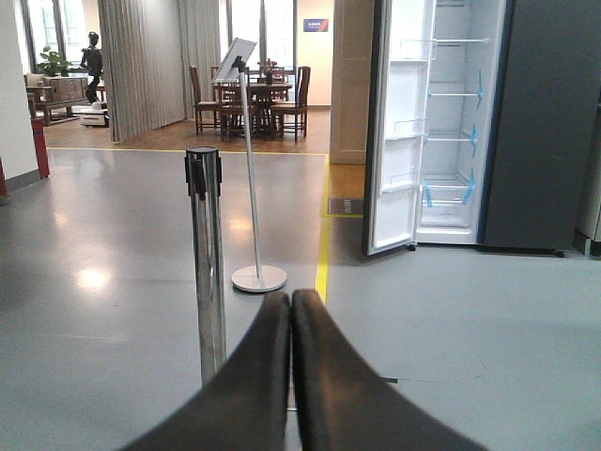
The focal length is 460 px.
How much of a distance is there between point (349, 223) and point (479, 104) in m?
1.075

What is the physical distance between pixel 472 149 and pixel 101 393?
2247mm

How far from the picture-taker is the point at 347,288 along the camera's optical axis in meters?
2.187

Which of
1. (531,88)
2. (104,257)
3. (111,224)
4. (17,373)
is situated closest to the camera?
(17,373)

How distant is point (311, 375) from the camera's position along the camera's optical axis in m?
0.079

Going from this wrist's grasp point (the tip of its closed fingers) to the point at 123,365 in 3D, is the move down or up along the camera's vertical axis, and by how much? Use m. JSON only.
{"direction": "down", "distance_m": 0.530}

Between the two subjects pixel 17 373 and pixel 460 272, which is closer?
pixel 17 373

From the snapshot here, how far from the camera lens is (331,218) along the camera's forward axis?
10.566 feet

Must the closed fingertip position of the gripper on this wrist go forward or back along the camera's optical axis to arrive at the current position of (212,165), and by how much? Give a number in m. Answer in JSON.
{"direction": "forward", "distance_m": 0.821}

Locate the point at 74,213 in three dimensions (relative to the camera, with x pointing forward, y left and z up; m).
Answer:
(3.415, 1.559, -0.057)

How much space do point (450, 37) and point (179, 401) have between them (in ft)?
8.194

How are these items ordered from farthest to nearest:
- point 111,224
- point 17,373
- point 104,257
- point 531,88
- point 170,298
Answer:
point 111,224 > point 104,257 > point 531,88 > point 170,298 > point 17,373

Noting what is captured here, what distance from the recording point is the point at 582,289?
7.111ft

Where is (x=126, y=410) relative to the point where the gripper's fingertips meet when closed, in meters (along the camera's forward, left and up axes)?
(1.315, 0.496, -0.594)

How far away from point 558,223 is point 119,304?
227.3 centimetres

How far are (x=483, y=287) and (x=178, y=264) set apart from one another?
1.530 meters

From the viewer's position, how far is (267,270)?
2325mm

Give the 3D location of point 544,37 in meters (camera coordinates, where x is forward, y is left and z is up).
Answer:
(2.271, -1.238, 0.819)

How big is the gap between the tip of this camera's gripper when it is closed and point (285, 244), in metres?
2.635

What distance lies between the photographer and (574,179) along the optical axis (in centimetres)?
245.3

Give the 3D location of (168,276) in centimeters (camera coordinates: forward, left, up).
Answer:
(234.4, 60.4, -35.6)

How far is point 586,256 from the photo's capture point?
100.96 inches

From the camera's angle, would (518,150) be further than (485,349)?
Yes

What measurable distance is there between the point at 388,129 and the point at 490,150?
622 millimetres

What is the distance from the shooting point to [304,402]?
3.05 inches

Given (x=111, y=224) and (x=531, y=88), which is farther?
(x=111, y=224)

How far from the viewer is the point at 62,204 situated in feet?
11.952
